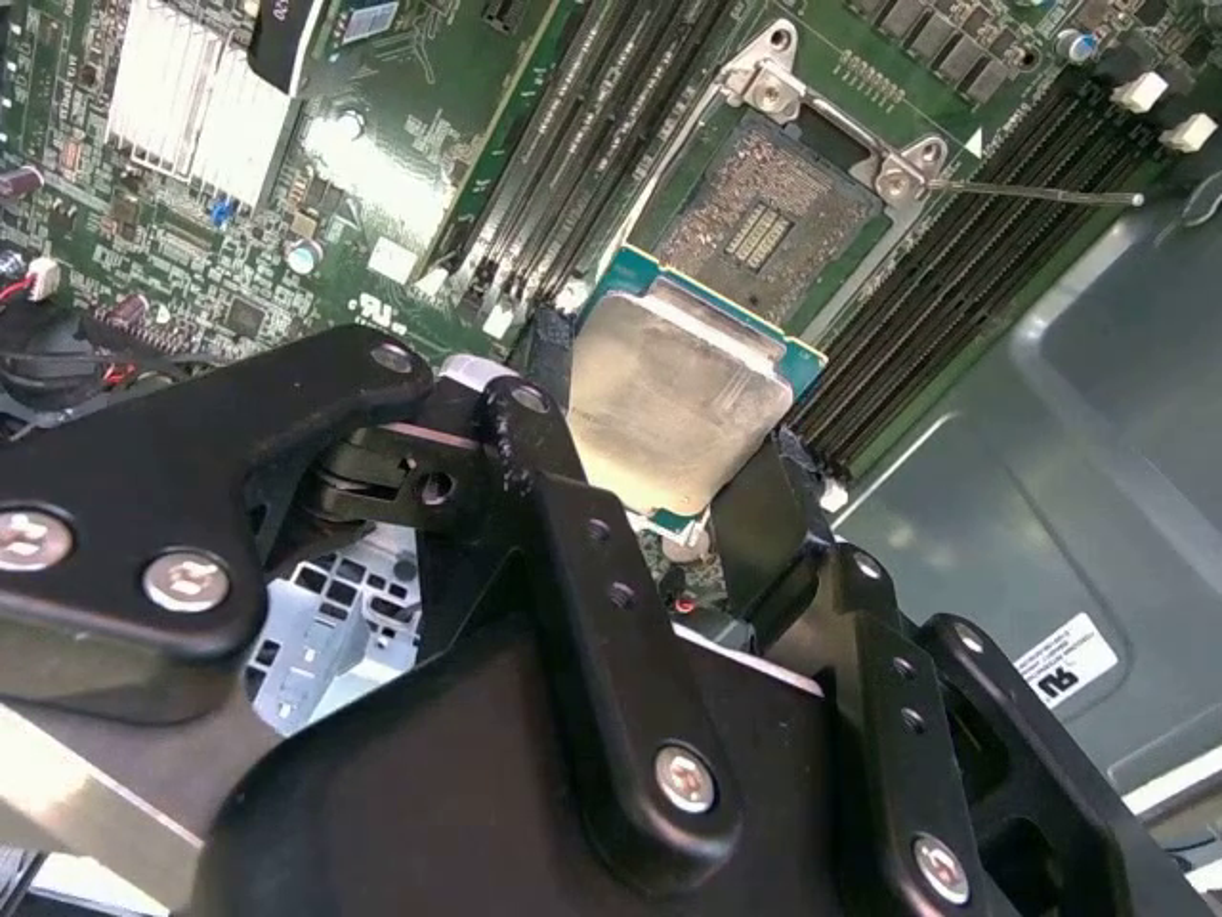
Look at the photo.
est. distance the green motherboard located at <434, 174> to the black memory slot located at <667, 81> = 7.4 cm.
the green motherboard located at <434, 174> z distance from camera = 22.8 cm.
